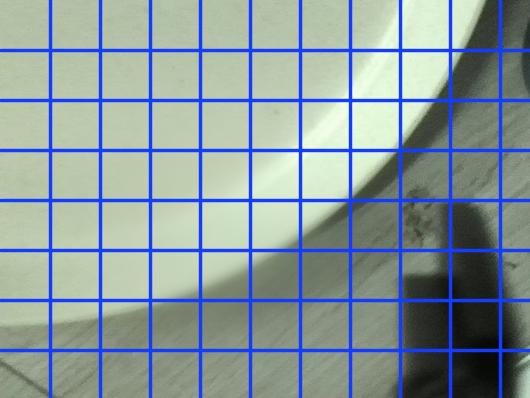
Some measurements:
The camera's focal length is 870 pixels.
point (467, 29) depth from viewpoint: 23 cm.
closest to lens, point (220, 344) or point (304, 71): Point (304, 71).
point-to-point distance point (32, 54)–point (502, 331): 17 cm.
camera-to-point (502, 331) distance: 12 cm.
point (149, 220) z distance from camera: 27 cm.
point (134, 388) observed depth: 30 cm.
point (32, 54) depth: 25 cm.
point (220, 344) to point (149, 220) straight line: 5 cm.
